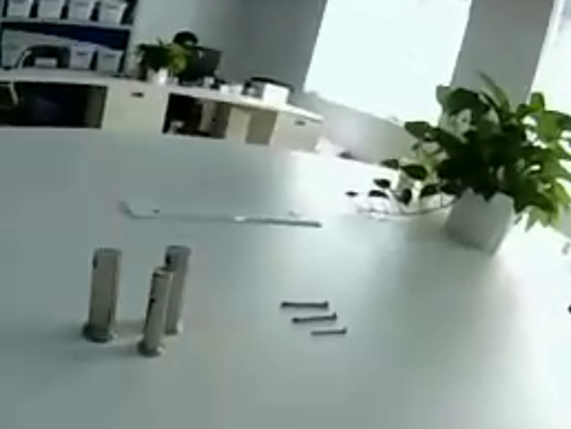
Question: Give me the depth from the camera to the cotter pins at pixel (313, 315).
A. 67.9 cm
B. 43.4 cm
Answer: B. 43.4 cm

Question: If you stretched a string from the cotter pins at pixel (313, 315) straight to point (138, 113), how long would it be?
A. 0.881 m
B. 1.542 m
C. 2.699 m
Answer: C. 2.699 m

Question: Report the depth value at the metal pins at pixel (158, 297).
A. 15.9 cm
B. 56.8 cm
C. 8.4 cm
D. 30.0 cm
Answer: D. 30.0 cm

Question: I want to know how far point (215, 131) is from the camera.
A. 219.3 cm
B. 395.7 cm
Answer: B. 395.7 cm

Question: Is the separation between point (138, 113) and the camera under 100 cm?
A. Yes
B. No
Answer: B. No

